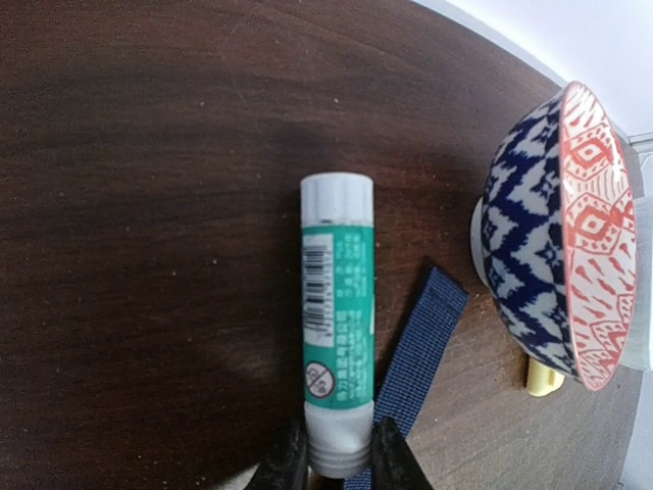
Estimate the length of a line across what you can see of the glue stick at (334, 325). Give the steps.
Real span ≈ 1.8 cm
Endpoints: (303, 326), (374, 325)
Span in the image = √((374 - 303)² + (326 - 325)²) = 71 px
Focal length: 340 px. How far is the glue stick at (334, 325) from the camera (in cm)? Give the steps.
Depth = focal length × real span / span in the image = 340 × 1.8 / 71 = 8.6 cm
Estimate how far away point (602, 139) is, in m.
0.121
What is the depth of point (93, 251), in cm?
7.0
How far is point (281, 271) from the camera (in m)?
0.095
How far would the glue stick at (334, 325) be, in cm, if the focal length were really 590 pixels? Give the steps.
Depth = focal length × real span / span in the image = 590 × 1.8 / 71 = 15.0 cm
